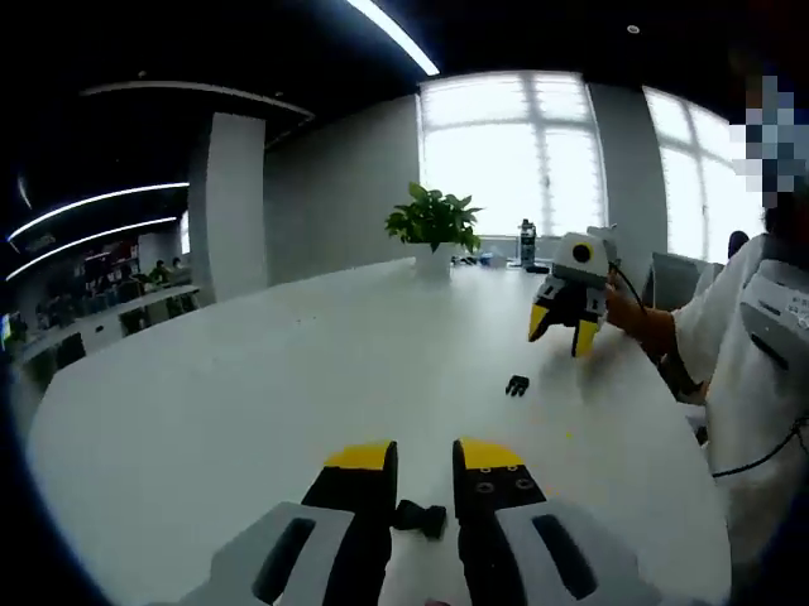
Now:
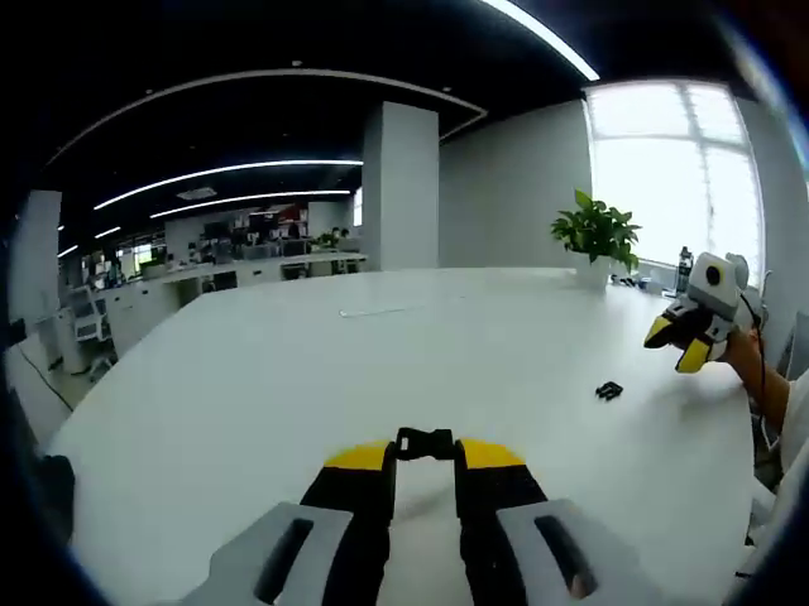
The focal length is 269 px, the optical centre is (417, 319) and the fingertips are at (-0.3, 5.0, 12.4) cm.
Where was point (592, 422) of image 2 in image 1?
[519, 423]
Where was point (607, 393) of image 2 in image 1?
[517, 389]
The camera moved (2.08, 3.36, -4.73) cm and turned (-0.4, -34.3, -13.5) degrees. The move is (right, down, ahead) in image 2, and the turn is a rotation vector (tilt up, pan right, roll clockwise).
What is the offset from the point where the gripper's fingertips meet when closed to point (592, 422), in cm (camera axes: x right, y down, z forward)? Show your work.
Match in image 1: (519, 423)
Lens distortion: too large to triangulate
Depth by eye ~ 17.9 cm
Right of the camera ~ 14.7 cm
Down from the camera ~ 8.7 cm
From the fingertips = (right, down, depth) - fingertips = (14.7, 8.7, 17.9) - (-0.3, 5.0, 12.4) = (15.0, 3.7, 5.5) cm
Between the fingers? no
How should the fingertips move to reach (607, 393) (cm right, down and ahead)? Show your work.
Match in image 1: (517, 389)
Lens distortion: too large to triangulate
Depth by eye ~ 21.3 cm
Right of the camera ~ 19.1 cm
Down from the camera ~ 7.5 cm
From the fingertips = (right, down, depth) - fingertips = (19.1, 7.5, 21.3) - (-0.3, 5.0, 12.4) = (19.4, 2.5, 8.9) cm
Between the fingers? no
